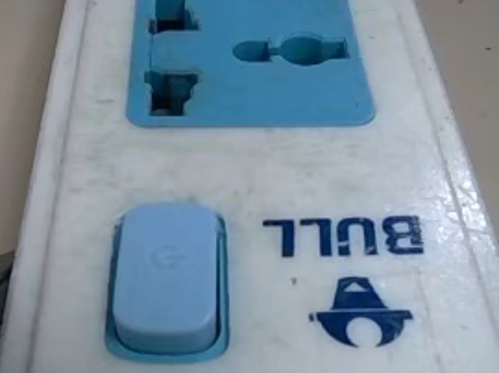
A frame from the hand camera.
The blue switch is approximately 1.1 centimetres in width.
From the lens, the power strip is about 7.4 centimetres away.
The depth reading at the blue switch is 7.5 centimetres.
